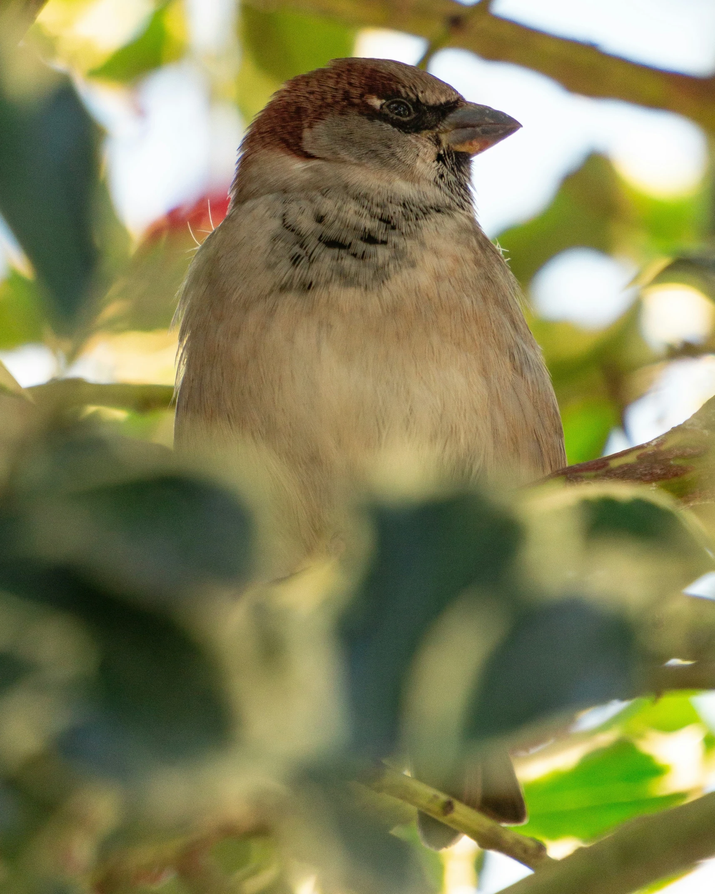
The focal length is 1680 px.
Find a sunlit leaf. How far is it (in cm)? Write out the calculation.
Position in the image: (595, 793)
Endpoints: (522, 827), (667, 770)
Size in pixels = √((667 − 522)² + (827 − 770)²) = 156 px
True size ≈ 2.4 cm
Depth = focal length × true size ÷ size in pixels = 1680 × 2.4 ÷ 156 = 25.8 cm
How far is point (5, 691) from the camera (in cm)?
14.8
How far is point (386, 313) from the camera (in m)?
0.311
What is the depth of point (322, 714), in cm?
14.6
